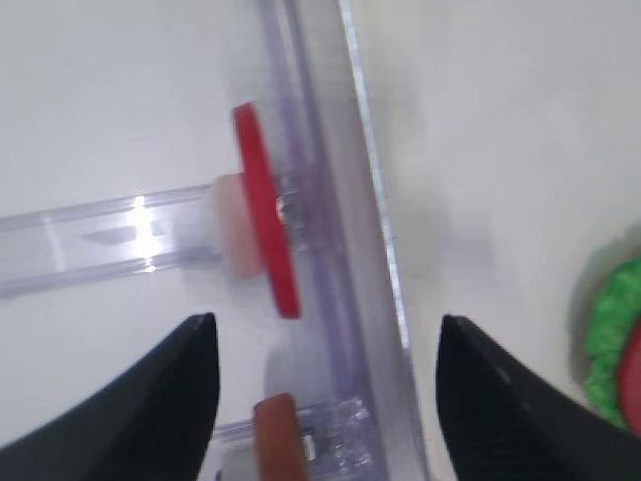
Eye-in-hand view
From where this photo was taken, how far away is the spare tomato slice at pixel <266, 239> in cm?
15.8 cm
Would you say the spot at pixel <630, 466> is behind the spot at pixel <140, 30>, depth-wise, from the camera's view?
no
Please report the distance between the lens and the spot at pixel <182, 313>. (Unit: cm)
23.7 cm
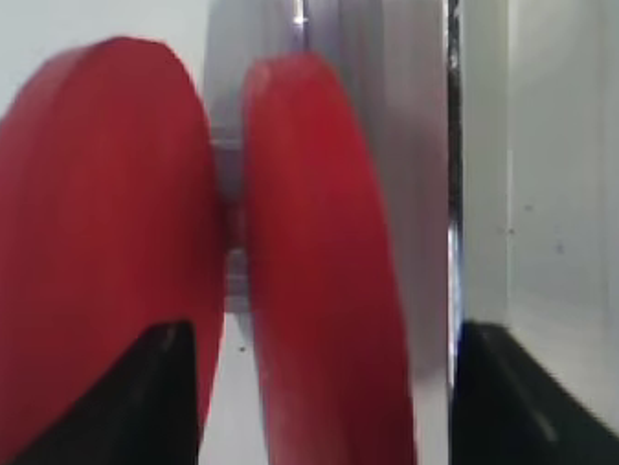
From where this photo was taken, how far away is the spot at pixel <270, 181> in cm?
12.1 cm
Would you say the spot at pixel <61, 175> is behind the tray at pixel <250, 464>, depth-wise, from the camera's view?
no
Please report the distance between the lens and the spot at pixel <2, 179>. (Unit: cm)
10.6 cm
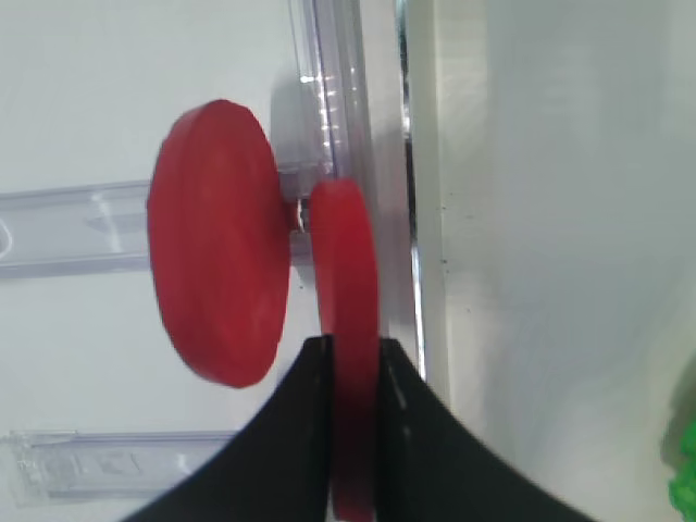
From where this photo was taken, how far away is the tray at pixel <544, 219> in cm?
18.4 cm
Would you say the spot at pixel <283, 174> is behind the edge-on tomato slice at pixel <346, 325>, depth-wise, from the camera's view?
yes
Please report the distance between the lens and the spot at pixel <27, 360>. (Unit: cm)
23.6 cm
